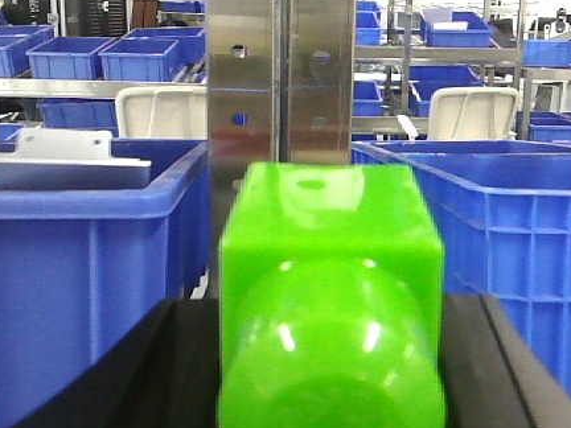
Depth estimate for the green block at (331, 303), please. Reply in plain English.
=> Close to 0.079 metres.
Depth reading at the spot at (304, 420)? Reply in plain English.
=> Its depth is about 0.078 metres.
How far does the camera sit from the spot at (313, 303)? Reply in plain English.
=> Depth: 0.079 metres.
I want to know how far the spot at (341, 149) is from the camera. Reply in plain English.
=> I'd say 0.455 metres.
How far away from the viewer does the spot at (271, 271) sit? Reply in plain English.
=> 0.085 metres from the camera.
